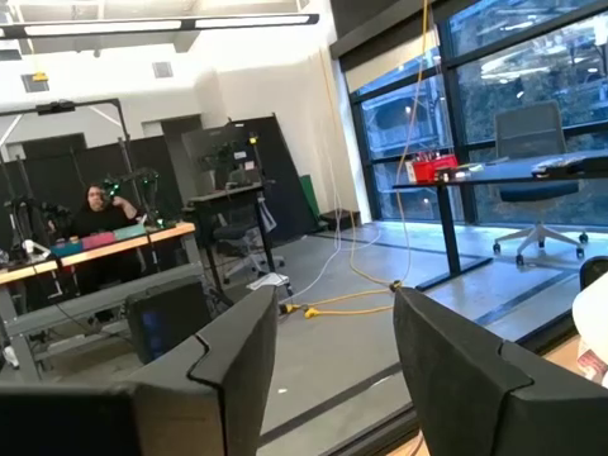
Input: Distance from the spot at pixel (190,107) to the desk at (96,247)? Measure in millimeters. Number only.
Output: 3006
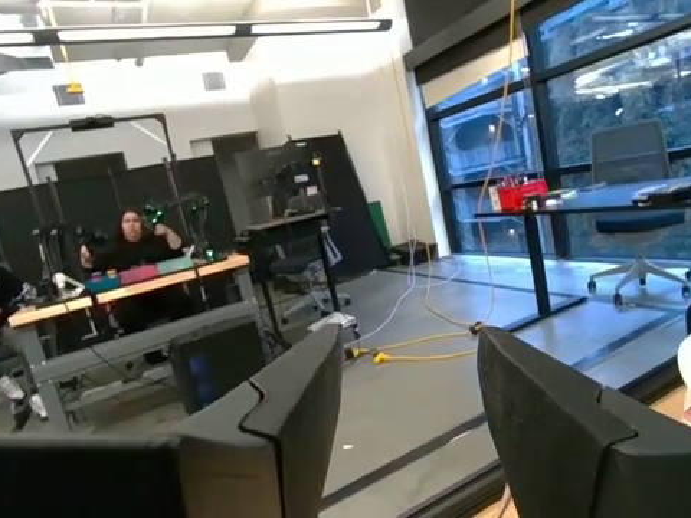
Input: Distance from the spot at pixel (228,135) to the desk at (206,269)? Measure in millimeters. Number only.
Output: 2734
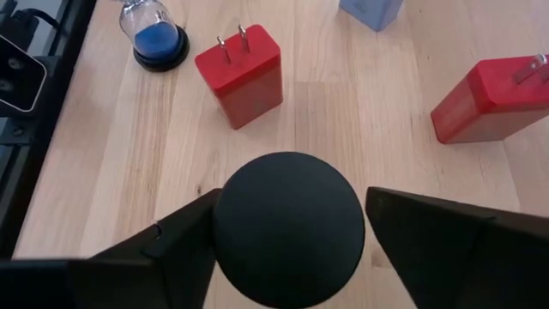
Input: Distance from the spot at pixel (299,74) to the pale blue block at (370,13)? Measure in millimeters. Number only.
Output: 74
